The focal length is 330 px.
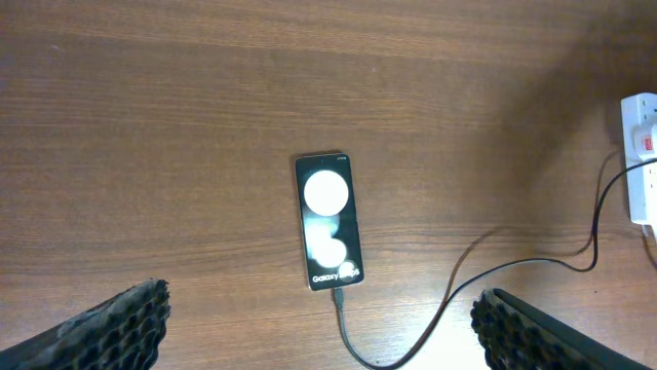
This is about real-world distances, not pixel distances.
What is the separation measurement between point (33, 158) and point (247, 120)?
9.14 inches

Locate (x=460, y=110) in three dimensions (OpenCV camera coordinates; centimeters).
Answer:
(19.0, -10.8, 48.0)

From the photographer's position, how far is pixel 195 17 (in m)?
0.408

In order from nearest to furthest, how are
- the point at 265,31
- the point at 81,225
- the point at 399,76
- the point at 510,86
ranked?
1. the point at 81,225
2. the point at 265,31
3. the point at 399,76
4. the point at 510,86

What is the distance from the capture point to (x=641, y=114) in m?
0.524

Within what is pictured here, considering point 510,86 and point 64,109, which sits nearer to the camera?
point 64,109

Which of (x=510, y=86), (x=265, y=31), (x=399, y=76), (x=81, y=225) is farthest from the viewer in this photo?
(x=510, y=86)

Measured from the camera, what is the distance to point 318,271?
410 mm

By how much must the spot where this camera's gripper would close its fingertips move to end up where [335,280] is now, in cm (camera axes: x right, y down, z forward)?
(0.9, 8.3, 31.8)

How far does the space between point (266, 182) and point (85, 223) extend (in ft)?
0.661

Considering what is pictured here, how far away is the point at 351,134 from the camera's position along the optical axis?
44.0 centimetres

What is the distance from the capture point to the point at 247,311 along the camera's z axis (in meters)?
0.392

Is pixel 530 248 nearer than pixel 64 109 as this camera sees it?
No

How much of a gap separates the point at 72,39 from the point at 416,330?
0.544m

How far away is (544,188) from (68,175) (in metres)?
0.629

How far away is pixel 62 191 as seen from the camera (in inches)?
14.18

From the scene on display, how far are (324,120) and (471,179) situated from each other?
22.6 centimetres

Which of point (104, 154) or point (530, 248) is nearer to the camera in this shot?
point (104, 154)

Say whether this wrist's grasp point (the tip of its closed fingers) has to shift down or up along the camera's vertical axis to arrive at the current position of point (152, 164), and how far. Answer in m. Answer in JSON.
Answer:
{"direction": "up", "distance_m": 0.058}

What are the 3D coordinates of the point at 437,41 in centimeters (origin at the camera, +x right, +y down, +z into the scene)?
(15.8, -20.9, 48.1)

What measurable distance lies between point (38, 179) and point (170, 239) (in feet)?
0.498

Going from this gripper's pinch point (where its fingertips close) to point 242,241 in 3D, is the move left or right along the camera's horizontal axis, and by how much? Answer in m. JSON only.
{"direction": "left", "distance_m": 0.102}

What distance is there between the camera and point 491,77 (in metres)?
0.497

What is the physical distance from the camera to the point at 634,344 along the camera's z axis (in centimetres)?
51.6

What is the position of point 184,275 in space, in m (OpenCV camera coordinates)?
(-0.166, 0.103, 0.380)

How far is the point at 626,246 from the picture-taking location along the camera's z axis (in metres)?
0.528

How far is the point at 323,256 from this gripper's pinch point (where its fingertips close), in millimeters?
322
